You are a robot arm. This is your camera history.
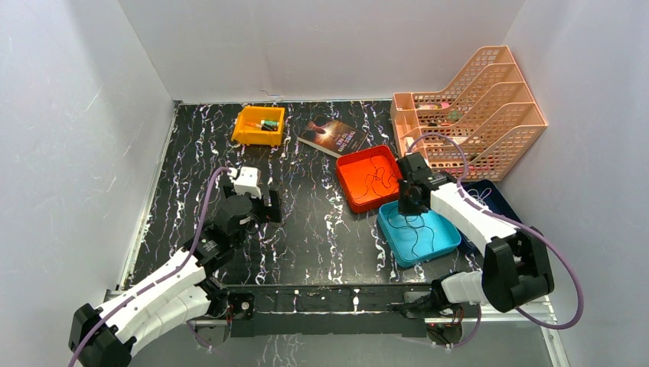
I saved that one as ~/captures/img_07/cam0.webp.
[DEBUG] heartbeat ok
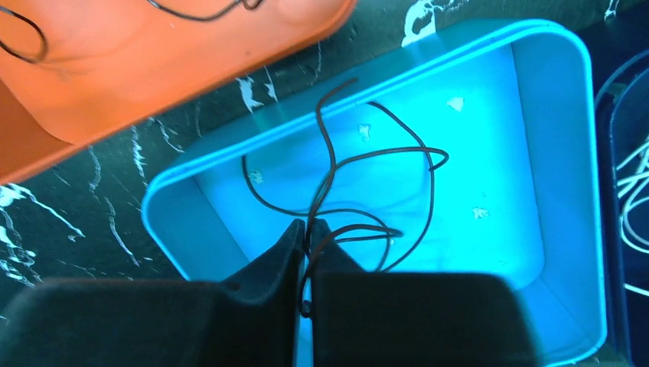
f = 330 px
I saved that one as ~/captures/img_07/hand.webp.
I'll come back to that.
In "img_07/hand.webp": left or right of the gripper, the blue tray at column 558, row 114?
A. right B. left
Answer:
A.
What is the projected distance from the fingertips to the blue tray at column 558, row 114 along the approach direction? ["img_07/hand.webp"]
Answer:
3.0 cm
